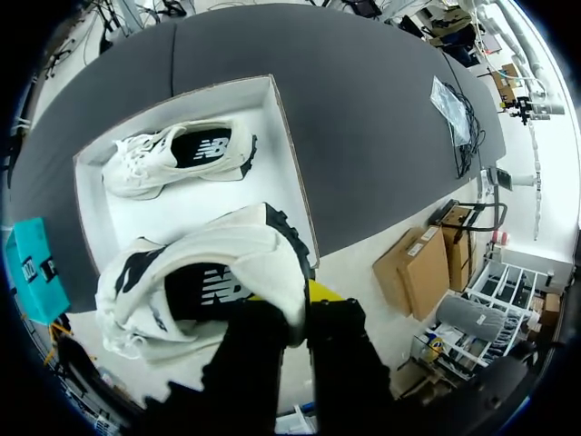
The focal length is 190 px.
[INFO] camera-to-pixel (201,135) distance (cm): 26
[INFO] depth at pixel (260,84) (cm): 23
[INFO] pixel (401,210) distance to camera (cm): 45
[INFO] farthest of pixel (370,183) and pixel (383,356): pixel (383,356)
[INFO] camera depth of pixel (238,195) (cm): 33
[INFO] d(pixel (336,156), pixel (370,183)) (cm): 10
